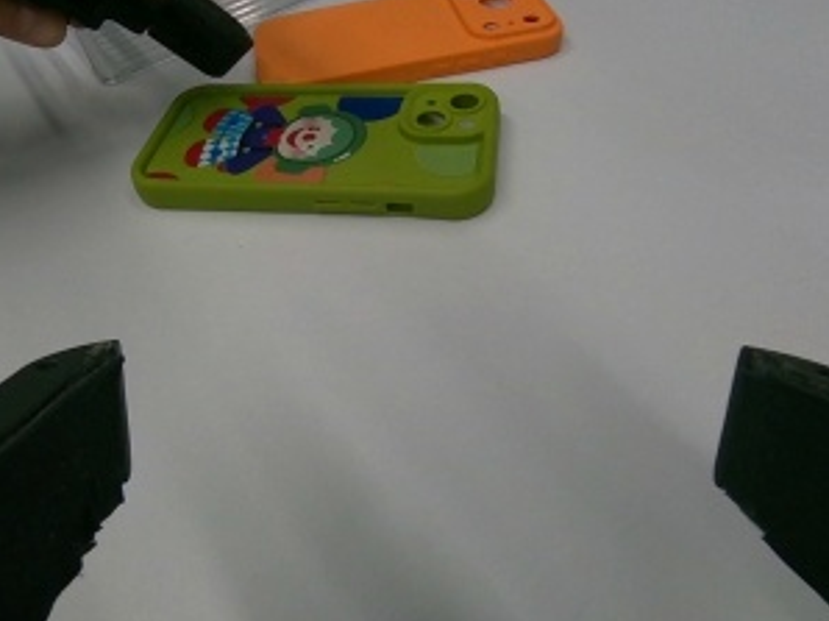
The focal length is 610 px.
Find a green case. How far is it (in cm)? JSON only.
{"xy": [368, 148], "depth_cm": 25.0}
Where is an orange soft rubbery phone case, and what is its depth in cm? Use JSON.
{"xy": [471, 26], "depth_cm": 29.8}
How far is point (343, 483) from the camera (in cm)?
17.4
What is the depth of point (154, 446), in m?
0.190
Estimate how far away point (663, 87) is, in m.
0.270
